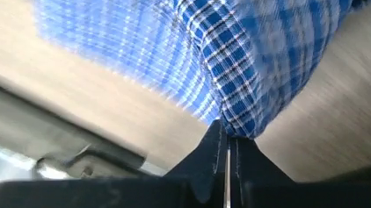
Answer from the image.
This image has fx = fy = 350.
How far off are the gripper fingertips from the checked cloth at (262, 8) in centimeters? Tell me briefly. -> About 6.6 cm.
